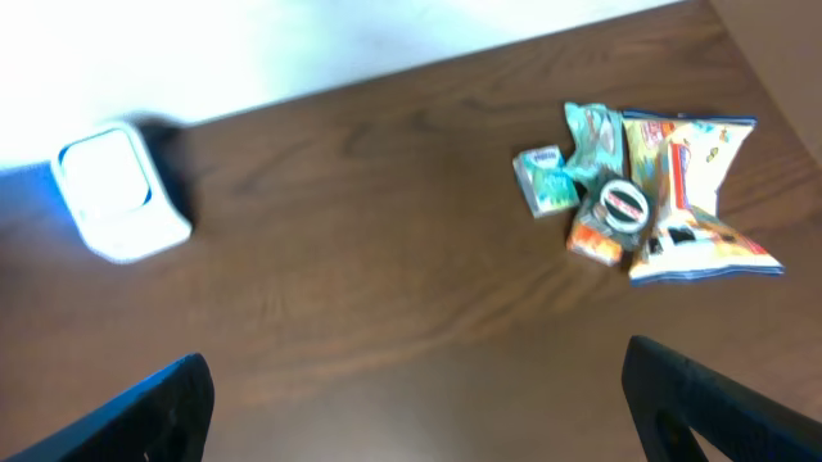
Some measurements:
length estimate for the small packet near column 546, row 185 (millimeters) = 78
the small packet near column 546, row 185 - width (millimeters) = 50
